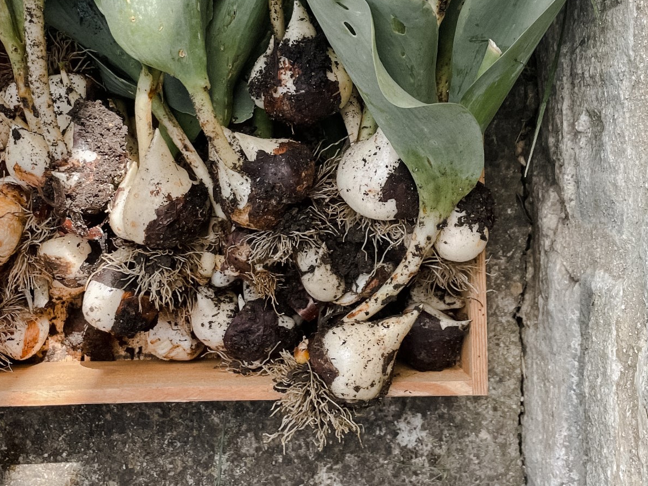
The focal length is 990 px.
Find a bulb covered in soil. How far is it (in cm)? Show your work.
Position in the image: (89, 164)
Edge pixels: (74, 229), (102, 104)
Span in pixels = sqrt((102 - 74)^2 + (229 - 104)^2) = 128 px
Actual span: about 5.6 cm
Depth = focal length * actual span / span in pixels = 990 * 5.6 / 128 = 43.3 cm
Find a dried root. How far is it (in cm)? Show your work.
Position in the image: (306, 405)
Edge pixels: (270, 365), (340, 440)
Span in pixels = sqrt((340 - 270)^2 + (440 - 365)^2) = 103 px
Actual span: about 4.5 cm
Depth = focal length * actual span / span in pixels = 990 * 4.5 / 103 = 43.3 cm
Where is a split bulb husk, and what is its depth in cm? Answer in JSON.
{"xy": [300, 74], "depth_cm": 40.3}
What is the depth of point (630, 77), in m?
0.368
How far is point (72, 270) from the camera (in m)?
0.444
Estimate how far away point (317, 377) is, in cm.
42.4
